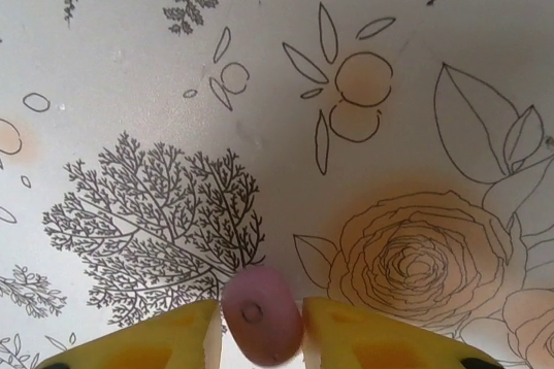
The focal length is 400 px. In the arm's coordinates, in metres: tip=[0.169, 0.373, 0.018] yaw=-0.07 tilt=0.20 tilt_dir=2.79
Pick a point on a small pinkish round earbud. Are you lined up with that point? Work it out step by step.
Small pinkish round earbud: at (261, 313)
Spot straight below the gripper: (261, 316)
Offset right in the image ≈ 0.001 m
Offset up in the image ≈ 0.006 m
Image right, in the arm's axes = (cos(yaw), sin(yaw)) = (cos(-0.07), sin(-0.07)) = (0.998, -0.070)
Image up, in the arm's axes = (-sin(yaw), cos(yaw)) = (0.070, 0.998)
Move = offset right × image right + offset up × image up = 0.001 × (0.998, -0.070) + 0.006 × (0.070, 0.998) = (0.001, 0.006) m
Goal = tip + move = (0.169, 0.373) + (0.001, 0.006) = (0.170, 0.379) m
Distance to move = √(0.001² + 0.006²) = 0.006 m
Lined up (within 0.02 m)? 0.006 < 0.02, so yes
